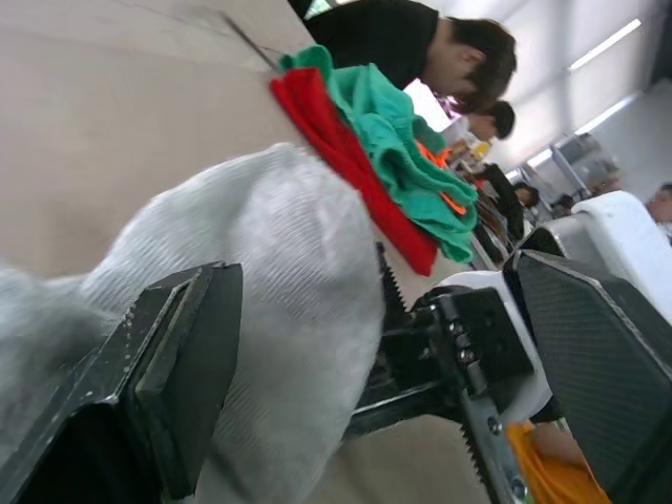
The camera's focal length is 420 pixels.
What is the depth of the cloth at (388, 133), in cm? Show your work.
True size ≈ 24.3 cm
Edges: (316, 46), (471, 233)
Size in pixels = √((471 - 316)² + (233 - 46)²) = 243 px
Distance = focal length × true size / size in pixels = 420 × 24.3 / 243 = 42.0 cm
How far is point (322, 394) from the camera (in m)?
0.107
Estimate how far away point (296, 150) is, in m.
0.131
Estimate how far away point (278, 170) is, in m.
0.124
